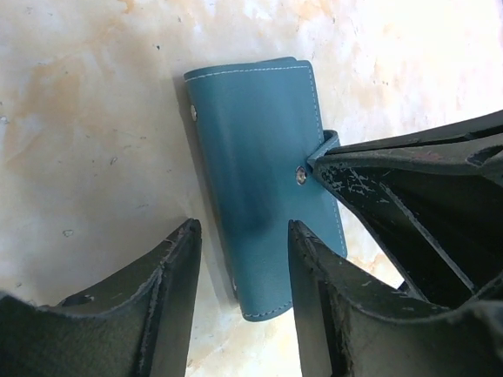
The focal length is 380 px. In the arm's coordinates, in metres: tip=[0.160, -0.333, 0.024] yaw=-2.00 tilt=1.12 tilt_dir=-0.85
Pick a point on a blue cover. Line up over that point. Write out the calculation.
Blue cover: pixel (254, 99)
Going straight down, the gripper lands at: (232, 228)
Gap right in the image ≈ 0.004 m
Gap up in the image ≈ 0.052 m
Image right, in the arm's axes = (cos(yaw), sin(yaw)) = (cos(-2.00), sin(-2.00)) = (-0.416, -0.909)
Image up, in the arm's axes = (-sin(yaw), cos(yaw)) = (0.909, -0.416)
Move = gap right * image right + gap up * image up = 0.004 * (-0.416, -0.909) + 0.052 * (0.909, -0.416) = (0.046, -0.025) m
Goal = tip + move = (0.160, -0.333) + (0.046, -0.025) = (0.206, -0.358) m
Length of the move = sqrt(0.046^2 + (-0.025)^2) = 0.052 m
Lined up before the move (within 0.02 m)? 0.052 >= 0.02, so no
